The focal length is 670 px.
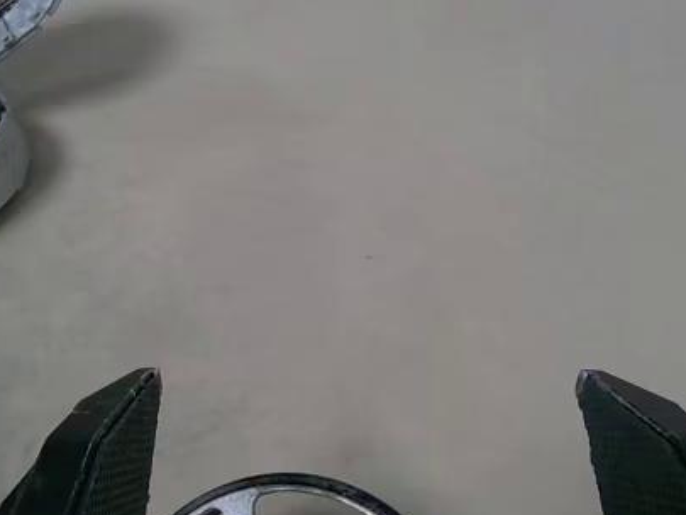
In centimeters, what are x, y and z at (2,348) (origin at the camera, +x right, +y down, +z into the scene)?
(-10.6, 2.8, 20.0)

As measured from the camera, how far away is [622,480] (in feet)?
0.299

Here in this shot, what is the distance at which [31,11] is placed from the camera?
260mm

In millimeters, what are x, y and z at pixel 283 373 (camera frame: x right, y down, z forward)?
(-17, 33, 187)

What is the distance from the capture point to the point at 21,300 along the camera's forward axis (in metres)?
0.214

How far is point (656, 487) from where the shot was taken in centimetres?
8.2

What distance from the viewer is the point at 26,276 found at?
0.725 feet

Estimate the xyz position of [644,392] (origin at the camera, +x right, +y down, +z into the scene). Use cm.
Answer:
(4.2, 1.9, 9.5)

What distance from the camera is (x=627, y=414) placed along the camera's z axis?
0.299 feet

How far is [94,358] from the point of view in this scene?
19.4 cm

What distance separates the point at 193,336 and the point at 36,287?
2.47 inches

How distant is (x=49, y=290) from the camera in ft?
0.707

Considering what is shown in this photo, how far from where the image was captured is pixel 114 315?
0.206 metres
